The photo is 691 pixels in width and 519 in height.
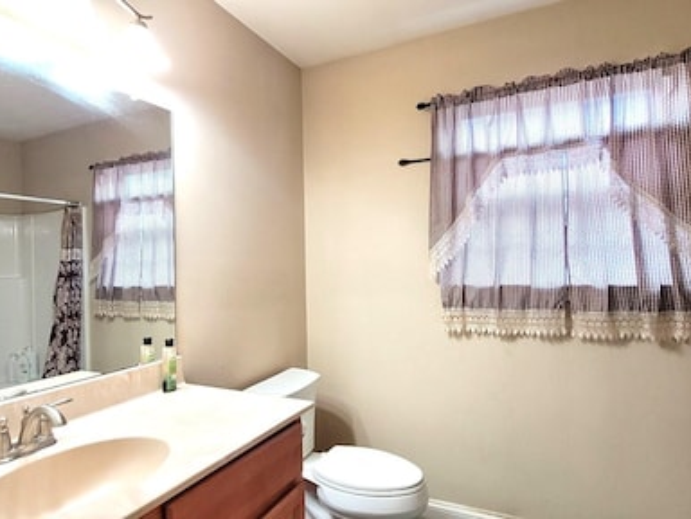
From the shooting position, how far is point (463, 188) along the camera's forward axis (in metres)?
2.04

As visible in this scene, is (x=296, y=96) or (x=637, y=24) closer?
(x=637, y=24)

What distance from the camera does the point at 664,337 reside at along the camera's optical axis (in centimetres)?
185

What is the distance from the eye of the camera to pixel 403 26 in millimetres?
2051

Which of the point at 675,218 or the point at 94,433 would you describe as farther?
the point at 675,218

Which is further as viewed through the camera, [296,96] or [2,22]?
[296,96]

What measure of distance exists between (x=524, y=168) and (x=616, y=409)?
105 cm

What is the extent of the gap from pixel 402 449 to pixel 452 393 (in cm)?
40

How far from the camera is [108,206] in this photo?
1.38 meters

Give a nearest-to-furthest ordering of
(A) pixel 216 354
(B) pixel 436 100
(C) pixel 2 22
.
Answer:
(C) pixel 2 22
(A) pixel 216 354
(B) pixel 436 100

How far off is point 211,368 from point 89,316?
1.81 feet

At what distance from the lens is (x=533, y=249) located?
195cm

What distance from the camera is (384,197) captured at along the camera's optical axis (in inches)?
87.8

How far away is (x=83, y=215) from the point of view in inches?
51.1

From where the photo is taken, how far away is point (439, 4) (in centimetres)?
190

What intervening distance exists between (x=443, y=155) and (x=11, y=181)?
5.48 ft

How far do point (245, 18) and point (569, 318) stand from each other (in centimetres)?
189

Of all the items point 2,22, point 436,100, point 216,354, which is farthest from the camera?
point 436,100

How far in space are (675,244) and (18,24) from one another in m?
2.27

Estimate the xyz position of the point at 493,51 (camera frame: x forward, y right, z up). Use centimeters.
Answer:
(204, 64, 92)

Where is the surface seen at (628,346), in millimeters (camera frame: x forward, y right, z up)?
(1892, 1113, -349)

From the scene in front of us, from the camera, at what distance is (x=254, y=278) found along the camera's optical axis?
1985 mm

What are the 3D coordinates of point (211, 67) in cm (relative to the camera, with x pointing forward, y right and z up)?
(175, -56, 78)
